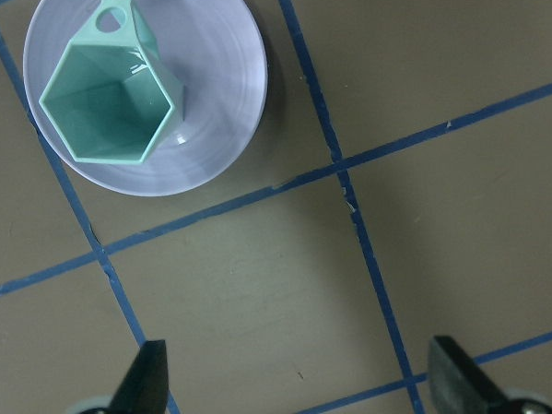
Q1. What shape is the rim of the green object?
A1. A hexagon.

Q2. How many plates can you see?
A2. There is one plate in view.

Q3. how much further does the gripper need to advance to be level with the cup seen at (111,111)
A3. 210 millimetres.

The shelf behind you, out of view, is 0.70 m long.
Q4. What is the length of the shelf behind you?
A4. The shelf behind you is 0.70 m long.

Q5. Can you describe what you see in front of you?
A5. A pale green, six-sided cup-like object with a ringed handle is resting on a pale lilac, round plate at the upper left. The plate is on a brownish-grey surface marked with a grid of blue lines. Dark, blurry parts of the gripper show at the bottom edge.

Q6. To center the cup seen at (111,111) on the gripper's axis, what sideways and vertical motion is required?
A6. Left 139 millimetres and up 104 millimetres.

